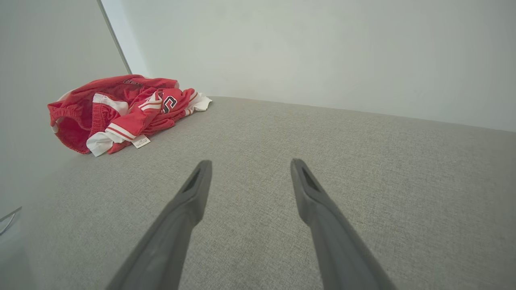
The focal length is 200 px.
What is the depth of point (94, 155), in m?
0.381
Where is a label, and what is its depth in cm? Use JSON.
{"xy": [140, 141], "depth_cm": 36.9}
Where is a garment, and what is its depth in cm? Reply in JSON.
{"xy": [122, 107], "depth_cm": 38.3}
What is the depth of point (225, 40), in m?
0.649
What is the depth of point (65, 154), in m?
0.808
